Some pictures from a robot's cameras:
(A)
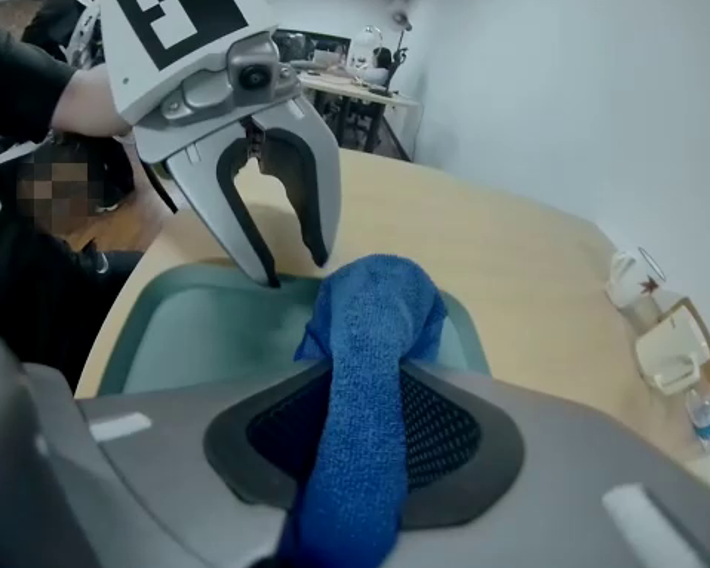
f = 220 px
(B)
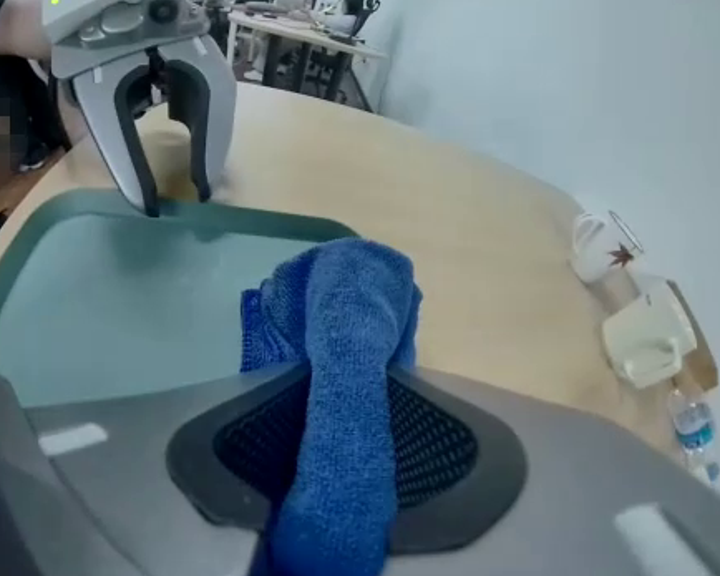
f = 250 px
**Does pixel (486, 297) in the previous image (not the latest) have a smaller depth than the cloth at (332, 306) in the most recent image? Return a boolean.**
false

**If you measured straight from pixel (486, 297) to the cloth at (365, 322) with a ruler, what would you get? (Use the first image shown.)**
6.0 in

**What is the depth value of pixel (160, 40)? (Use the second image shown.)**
3.2 in

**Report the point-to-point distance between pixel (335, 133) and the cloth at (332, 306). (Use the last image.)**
10.3 in

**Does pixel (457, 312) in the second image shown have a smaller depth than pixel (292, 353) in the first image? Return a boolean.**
false

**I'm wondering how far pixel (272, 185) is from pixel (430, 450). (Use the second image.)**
8.2 in

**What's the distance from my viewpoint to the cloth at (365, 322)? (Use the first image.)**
4.2 in

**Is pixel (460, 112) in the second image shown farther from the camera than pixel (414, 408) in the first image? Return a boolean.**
true

